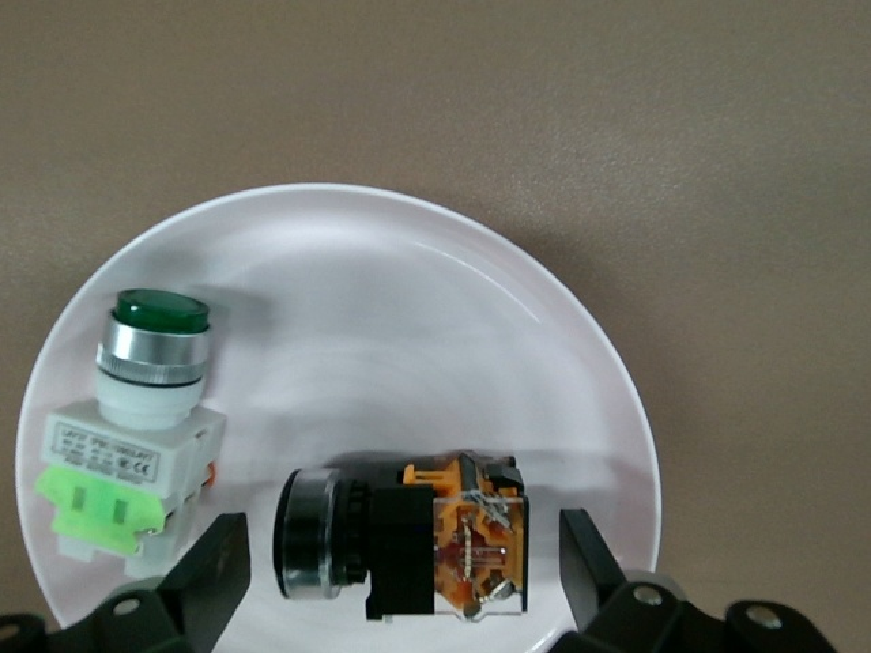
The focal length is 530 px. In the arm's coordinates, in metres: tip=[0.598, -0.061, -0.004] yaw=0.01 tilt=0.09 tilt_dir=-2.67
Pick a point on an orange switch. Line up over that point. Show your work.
Orange switch: at (400, 539)
Where the gripper would land: (403, 520)
Gap right in the picture: about 0.002 m
Gap up in the picture: about 0.008 m, after correcting for the viewing angle (in raw pixels, the point is below the landing spot)
Picture right, in the arm's axes = (cos(yaw), sin(yaw)) = (cos(0.01), sin(0.01)) = (1.000, 0.010)
Picture up, in the arm's axes = (-sin(yaw), cos(yaw)) = (-0.010, 1.000)
Move = gap right * picture right + gap up * picture up = 0.002 * (1.000, 0.010) + 0.008 * (-0.010, 1.000) = (0.002, 0.008) m
New position = tip + move = (0.598, -0.061) + (0.002, 0.008) = (0.600, -0.053) m
Length of the move = sqrt(0.002^2 + 0.008^2) = 0.008 m
Lined up before the move (within 0.02 m)? 0.008 < 0.02, so yes
